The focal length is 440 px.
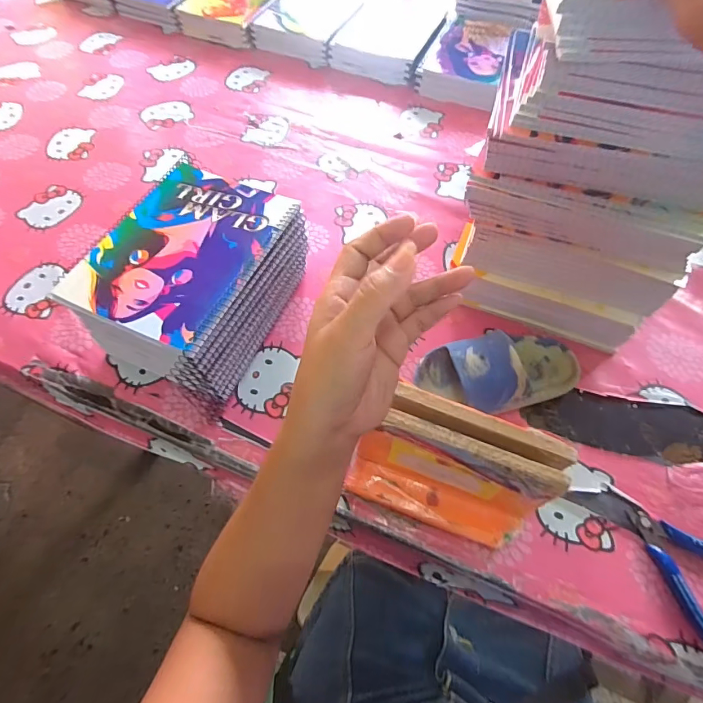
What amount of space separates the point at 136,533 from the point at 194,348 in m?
1.081

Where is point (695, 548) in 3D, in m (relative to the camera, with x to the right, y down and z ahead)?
(0.300, 0.172, 0.388)

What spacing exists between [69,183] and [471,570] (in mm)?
722

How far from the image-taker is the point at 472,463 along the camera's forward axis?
0.333 m

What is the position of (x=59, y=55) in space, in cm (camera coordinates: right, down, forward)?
(-54.6, -55.3, 80.2)

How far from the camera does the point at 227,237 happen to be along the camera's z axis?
417 mm

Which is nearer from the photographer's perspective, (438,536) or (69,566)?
(438,536)

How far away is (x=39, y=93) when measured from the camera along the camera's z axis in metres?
0.738

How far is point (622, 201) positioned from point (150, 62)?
828 millimetres

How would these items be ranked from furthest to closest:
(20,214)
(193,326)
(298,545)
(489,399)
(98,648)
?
1. (98,648)
2. (20,214)
3. (489,399)
4. (193,326)
5. (298,545)

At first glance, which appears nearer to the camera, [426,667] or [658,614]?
[658,614]

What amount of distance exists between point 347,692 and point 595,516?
0.292 metres

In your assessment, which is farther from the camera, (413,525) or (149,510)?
(149,510)

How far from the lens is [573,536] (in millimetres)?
398

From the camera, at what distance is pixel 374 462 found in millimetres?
417

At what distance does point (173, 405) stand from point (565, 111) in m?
0.436

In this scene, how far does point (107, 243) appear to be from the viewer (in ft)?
1.346

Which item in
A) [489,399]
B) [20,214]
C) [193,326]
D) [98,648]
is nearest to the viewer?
[193,326]

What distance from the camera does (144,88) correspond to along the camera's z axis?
750mm

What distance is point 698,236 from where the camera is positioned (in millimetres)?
360

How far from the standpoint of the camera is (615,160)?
0.348 meters

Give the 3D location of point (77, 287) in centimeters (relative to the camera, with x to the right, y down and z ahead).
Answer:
(-24.4, -5.8, 38.5)

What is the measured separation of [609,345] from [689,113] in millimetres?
261
